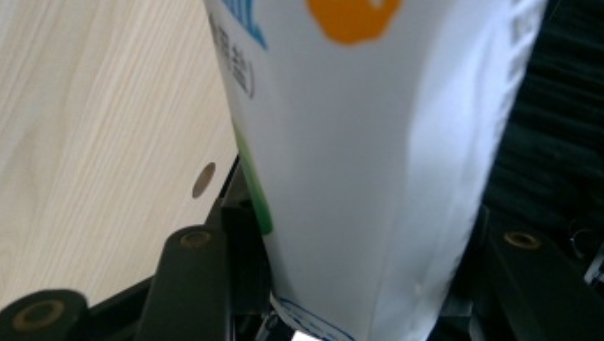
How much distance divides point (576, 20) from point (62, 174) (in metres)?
2.078

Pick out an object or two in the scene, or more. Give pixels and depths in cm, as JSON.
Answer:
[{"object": "pouch", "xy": [369, 119], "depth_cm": 5.1}]

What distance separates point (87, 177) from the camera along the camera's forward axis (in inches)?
10.09

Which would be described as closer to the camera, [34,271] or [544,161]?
[34,271]

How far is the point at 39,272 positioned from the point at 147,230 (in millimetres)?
130

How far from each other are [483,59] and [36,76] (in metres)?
0.205

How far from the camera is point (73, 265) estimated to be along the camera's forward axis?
11.47 inches

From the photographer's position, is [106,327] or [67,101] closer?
[106,327]

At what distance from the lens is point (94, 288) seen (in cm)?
34.1

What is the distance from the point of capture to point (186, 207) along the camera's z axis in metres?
0.456

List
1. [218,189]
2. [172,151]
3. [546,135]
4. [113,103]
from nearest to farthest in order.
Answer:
[113,103] → [172,151] → [218,189] → [546,135]

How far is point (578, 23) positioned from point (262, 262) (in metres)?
2.099

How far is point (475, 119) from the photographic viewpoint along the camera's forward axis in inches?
2.01

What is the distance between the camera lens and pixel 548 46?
5.422ft

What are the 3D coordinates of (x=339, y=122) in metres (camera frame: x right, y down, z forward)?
(0.005, -0.007, 0.053)

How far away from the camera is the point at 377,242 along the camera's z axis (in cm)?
6.3

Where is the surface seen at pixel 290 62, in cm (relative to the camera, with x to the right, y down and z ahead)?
(-0.2, -1.4, 5.1)

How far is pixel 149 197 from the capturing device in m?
0.353
